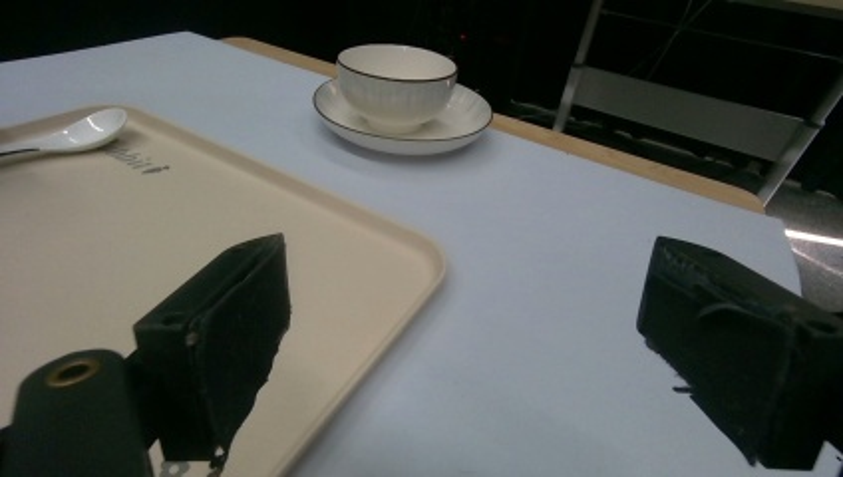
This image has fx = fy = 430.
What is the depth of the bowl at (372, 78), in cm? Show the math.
Real size ≈ 10.3 cm
Opposite edges: (338, 88), (452, 88)
Size in the image = 452 - 338 = 114 px
Depth = focal length × real size / size in the image = 430 × 10.3 / 114 = 38.9 cm
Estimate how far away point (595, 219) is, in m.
0.362
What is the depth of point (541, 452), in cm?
20.0
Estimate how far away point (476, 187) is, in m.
0.383
